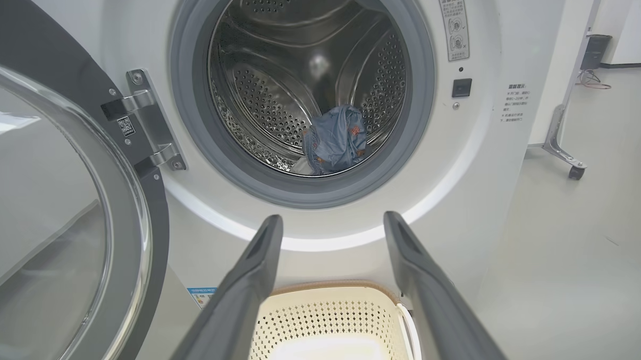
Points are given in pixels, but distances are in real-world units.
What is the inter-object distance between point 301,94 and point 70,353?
1.997ft

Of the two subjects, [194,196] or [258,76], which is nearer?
[194,196]

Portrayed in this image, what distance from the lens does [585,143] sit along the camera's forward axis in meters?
1.155

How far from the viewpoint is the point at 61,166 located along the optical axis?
0.242 m

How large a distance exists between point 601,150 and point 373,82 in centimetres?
121.6

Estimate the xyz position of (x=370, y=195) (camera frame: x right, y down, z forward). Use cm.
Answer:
(8.2, 2.5, 42.4)

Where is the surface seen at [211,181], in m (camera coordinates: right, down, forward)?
(-0.174, 0.003, 0.424)

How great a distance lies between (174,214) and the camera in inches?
17.45

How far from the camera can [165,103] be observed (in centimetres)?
36.9

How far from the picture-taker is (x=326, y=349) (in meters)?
0.514

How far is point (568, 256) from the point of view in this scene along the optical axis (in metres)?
0.637

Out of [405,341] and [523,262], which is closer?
[405,341]

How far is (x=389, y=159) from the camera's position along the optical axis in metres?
0.389

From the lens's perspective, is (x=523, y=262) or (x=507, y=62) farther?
(x=523, y=262)

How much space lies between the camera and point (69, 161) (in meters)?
0.250

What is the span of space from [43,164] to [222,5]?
0.251 meters

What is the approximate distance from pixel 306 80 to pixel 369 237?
42.1 centimetres

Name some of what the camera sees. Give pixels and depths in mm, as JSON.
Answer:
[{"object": "washing machine door", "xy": [67, 198], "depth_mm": 247}]
